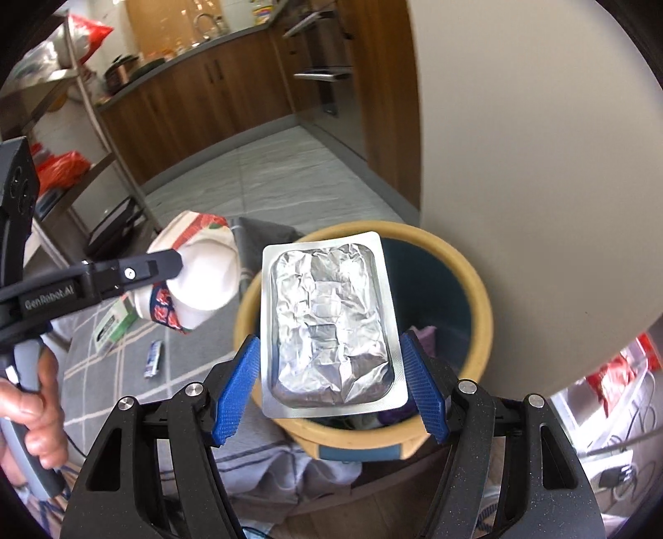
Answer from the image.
Query: Does the silver foil blister pack at (x=330, y=324) fall at a range of less than 30 centimetres from the camera? (Y/N)
Result: Y
Query: Does the cup at (x=203, y=270) fall at a range of less than 6 centimetres from the camera? (Y/N)
Result: N
Query: Does the surface at (x=523, y=139) fall at a range of less than 28 centimetres from the camera? (Y/N)
Result: Y
Query: Does the surface at (x=489, y=151) fall at a range of less than 30 centimetres from the camera? (Y/N)
Result: Y
Query: Does the surface at (x=435, y=316) fall at a range of less than 24 centimetres from the camera? (Y/N)
Result: N
Query: Does the surface at (x=191, y=87) fall at a range of less than 200 centimetres from the camera? (Y/N)
Result: Y
Query: i need the depth for the surface at (x=382, y=333)
Roughly is fine. Don't use digits.
Result: Eleven centimetres
